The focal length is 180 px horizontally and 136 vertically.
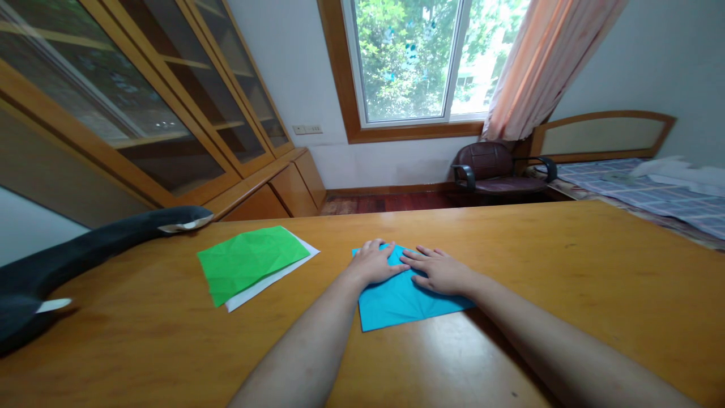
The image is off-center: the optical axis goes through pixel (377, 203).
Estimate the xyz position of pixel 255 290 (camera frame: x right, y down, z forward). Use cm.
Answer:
(-25.5, 24.2, 37.1)

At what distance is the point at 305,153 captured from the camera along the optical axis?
5.111ft

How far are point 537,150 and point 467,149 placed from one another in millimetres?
578

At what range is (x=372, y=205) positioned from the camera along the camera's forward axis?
1840mm

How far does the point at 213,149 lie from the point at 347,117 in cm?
101.9

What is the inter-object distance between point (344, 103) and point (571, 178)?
187.8cm

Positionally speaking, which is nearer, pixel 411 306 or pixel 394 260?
pixel 411 306

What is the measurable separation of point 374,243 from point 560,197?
1669 mm

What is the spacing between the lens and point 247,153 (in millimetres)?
1742

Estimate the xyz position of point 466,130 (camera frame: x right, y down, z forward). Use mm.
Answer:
(774, -842, 1529)

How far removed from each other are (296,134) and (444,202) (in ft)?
5.19

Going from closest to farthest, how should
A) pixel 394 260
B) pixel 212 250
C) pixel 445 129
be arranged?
pixel 394 260
pixel 212 250
pixel 445 129

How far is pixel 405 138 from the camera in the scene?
1.60 metres

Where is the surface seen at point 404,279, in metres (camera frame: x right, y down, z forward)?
(0.057, 0.213, 0.373)

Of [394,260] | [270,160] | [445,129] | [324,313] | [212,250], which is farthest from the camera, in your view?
[445,129]

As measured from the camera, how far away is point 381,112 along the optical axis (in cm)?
472.7

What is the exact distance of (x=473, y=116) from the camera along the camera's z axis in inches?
59.92

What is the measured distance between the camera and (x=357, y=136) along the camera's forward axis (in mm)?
1558

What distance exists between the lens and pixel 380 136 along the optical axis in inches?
62.19

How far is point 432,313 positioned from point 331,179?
188.2cm

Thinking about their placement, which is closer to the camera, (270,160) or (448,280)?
(448,280)

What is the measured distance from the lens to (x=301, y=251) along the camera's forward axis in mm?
451

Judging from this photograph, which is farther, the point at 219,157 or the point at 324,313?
the point at 219,157
